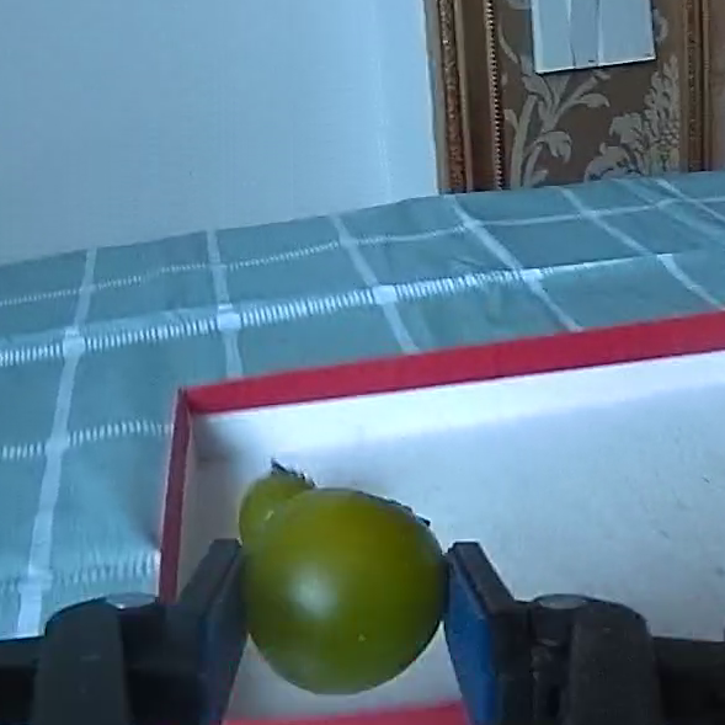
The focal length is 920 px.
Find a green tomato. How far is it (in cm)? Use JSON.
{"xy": [346, 586], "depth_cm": 13.3}
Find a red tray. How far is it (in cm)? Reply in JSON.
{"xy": [635, 341], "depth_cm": 39.0}
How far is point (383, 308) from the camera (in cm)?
51.7
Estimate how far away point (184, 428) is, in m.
0.363
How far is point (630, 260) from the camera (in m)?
0.544
